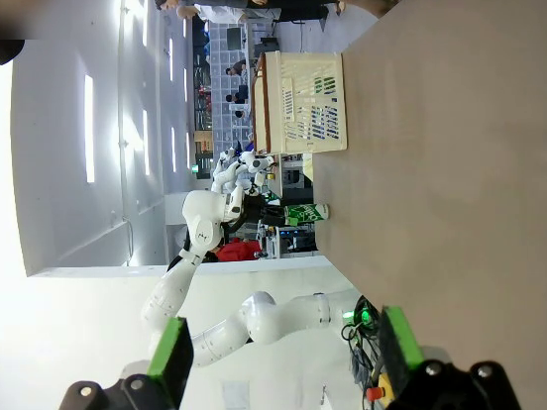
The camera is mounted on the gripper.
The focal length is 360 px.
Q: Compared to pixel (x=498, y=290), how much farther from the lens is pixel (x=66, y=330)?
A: 113 centimeters
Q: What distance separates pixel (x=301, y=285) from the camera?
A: 153 centimeters
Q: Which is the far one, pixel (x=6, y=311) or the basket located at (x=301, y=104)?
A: pixel (x=6, y=311)
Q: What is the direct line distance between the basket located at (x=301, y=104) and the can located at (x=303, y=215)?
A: 35 centimeters
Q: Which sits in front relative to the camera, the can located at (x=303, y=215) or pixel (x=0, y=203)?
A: the can located at (x=303, y=215)
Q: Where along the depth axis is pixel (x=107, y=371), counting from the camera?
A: 147 centimeters
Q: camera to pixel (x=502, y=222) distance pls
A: 34 centimeters
